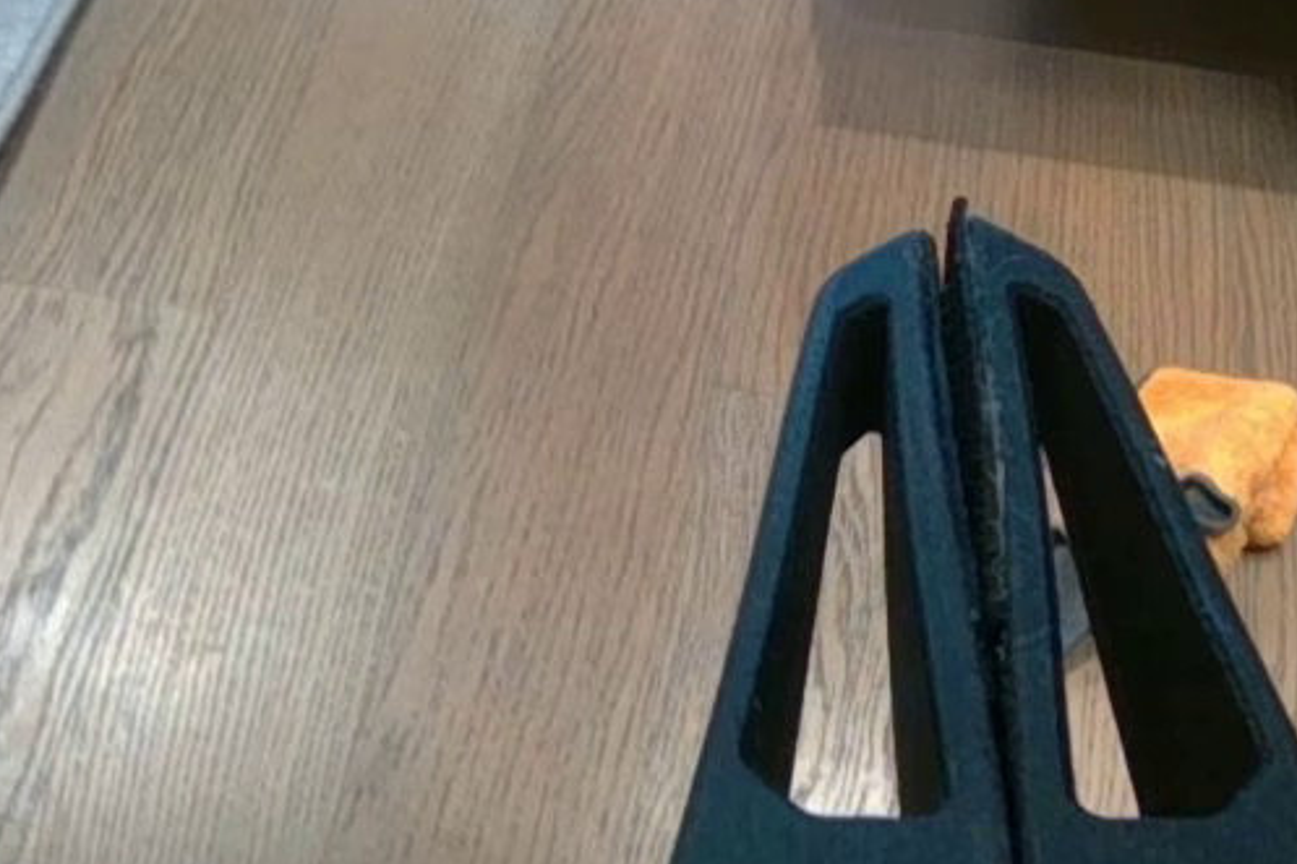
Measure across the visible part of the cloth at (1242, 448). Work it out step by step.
True span ≈ 9.5 cm
Edges: (1206, 371), (1287, 541)
Span in pixels = √((1287 − 1206)² + (541 − 371)²) = 188 px
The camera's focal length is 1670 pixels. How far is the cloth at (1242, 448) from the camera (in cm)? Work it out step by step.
Distance from the camera = focal length × true span ÷ span in pixels = 1670 × 9.5 ÷ 188 = 84.4 cm
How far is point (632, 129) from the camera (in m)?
0.945
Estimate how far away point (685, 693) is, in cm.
75.9
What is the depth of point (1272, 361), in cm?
89.7
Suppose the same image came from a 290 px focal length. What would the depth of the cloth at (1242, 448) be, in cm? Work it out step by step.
Distance from the camera = focal length × true span ÷ span in pixels = 290 × 9.5 ÷ 188 = 14.7 cm
